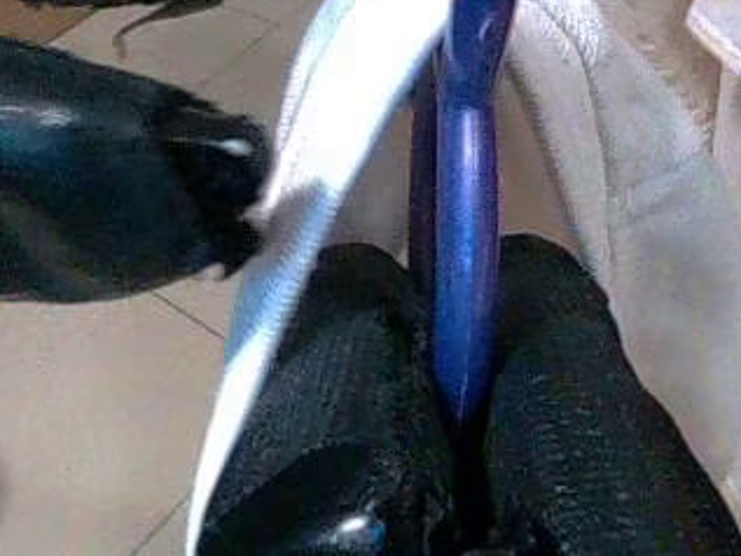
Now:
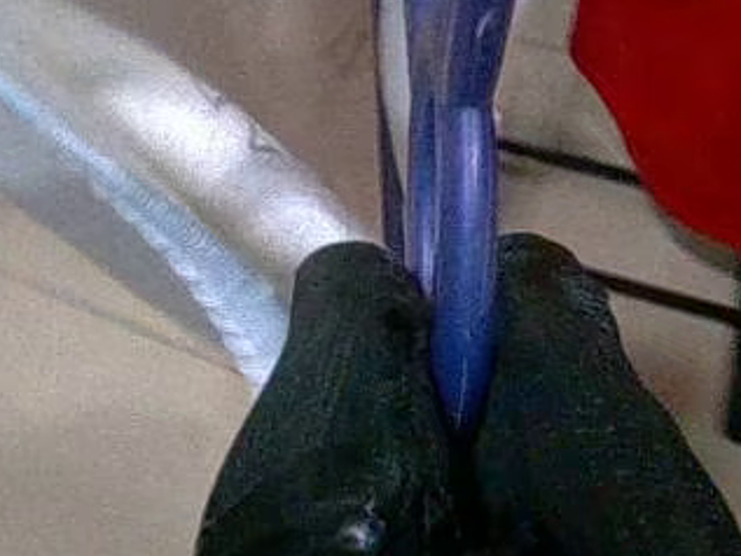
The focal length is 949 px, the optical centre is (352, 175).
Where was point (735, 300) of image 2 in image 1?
out of view
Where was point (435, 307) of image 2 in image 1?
on the gripper
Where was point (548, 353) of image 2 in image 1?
on the gripper
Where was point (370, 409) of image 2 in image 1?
on the gripper
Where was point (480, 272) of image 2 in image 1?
on the gripper
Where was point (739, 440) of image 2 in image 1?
out of view
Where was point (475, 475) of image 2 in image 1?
on the gripper
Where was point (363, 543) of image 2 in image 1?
on the gripper
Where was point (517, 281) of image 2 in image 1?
on the gripper
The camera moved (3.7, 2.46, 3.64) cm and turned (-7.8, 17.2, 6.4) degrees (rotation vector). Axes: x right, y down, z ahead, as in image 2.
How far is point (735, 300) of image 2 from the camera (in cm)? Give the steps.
Same point in image 1: out of view, so can't triangulate
Depth ~ 95.6 cm
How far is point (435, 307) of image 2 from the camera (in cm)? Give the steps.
Same point in image 1: it moves with the camera, so can't triangulate
Depth ~ 7.6 cm
